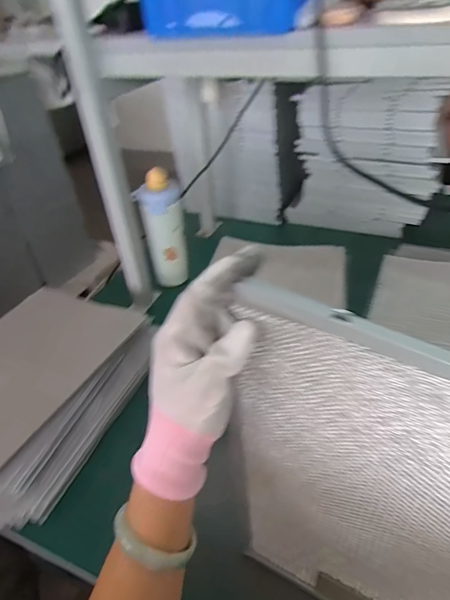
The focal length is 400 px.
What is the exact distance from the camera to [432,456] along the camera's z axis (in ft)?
0.763

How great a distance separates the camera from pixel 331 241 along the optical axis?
3.439ft

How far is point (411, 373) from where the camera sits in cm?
21.7

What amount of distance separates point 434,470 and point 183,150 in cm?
96.2

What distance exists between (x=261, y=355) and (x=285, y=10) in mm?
399

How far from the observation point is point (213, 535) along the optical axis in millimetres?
460

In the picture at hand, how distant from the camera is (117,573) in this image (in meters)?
0.291

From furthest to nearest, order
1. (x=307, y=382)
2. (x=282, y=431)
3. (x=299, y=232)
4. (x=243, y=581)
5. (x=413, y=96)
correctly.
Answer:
(x=299, y=232), (x=413, y=96), (x=243, y=581), (x=282, y=431), (x=307, y=382)

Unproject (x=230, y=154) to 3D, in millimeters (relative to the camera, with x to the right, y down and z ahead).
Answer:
(12, -347, 964)

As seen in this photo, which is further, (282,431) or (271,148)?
(271,148)

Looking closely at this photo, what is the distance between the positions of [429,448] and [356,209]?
86.6 cm

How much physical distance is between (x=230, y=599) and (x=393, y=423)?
0.341 metres

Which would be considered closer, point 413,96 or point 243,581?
point 243,581

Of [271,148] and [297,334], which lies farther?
[271,148]

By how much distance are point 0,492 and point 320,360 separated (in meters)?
0.438

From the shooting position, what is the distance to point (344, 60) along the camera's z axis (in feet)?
1.533

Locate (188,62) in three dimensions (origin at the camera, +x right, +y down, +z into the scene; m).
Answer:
(-0.078, -0.510, 0.865)

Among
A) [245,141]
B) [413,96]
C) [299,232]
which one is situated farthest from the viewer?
[299,232]

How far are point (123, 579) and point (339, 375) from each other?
21.3cm

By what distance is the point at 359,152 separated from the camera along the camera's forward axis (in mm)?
906

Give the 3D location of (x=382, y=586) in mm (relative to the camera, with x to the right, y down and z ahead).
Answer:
(138, 251, 353)

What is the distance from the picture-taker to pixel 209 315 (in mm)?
263

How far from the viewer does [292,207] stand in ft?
3.427
